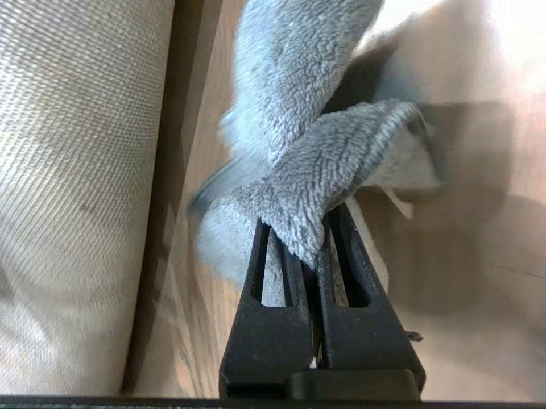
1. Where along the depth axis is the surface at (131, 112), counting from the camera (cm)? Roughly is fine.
Approximately 21 cm.
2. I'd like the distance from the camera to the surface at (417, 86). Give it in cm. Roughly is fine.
15 cm or so.
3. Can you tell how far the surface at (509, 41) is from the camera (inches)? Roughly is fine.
Approximately 5 in.
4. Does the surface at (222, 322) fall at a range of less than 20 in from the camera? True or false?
True
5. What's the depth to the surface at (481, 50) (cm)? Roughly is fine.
Maybe 13 cm.
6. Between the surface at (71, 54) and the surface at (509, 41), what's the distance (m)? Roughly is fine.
Estimated: 0.19 m.
